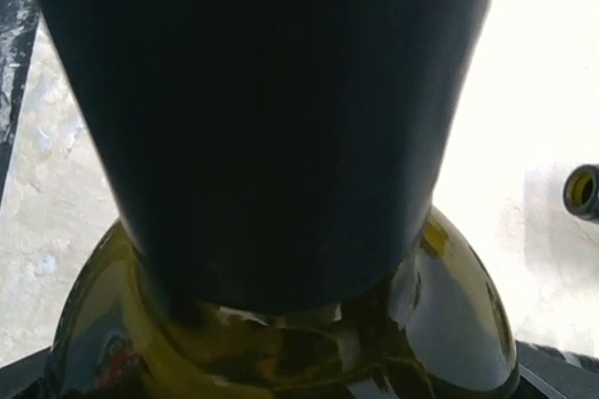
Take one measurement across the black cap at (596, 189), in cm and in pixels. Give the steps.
Actual size ≈ 2.8 cm
Endpoints: (596, 165), (596, 222)
Size in pixels = 222 - 165 = 57 px
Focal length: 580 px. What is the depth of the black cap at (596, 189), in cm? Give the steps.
Distance = focal length · actual size / size in pixels = 580 · 2.8 / 57 = 28.5 cm
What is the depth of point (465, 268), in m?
0.093
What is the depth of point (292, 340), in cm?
7.3
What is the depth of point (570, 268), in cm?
32.9
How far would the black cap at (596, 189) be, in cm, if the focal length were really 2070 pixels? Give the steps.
Distance = focal length · actual size / size in pixels = 2070 · 2.8 / 57 = 101.7 cm
